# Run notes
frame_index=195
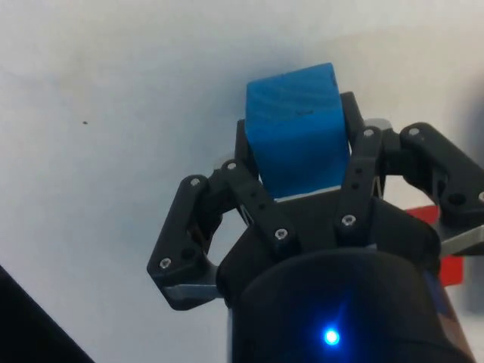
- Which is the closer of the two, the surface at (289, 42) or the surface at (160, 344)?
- the surface at (289, 42)
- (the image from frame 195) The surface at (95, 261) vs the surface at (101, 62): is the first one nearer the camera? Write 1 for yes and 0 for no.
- 0
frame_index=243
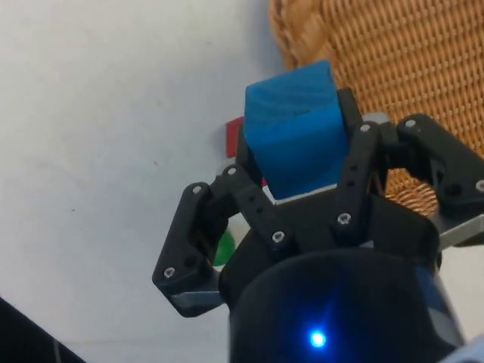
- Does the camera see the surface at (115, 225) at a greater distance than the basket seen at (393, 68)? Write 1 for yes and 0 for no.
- 1
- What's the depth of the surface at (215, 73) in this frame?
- 0.396 metres
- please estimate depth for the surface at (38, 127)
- 0.427 metres
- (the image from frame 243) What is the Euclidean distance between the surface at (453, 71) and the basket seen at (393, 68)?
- 0.053 metres
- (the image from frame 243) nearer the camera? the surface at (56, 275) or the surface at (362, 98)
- the surface at (362, 98)
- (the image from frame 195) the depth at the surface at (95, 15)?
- 0.292 metres
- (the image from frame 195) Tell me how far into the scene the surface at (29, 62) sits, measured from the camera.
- 0.314 metres
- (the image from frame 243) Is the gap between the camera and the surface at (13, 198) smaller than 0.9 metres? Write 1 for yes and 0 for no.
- 1
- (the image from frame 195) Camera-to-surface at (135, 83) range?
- 0.322 metres
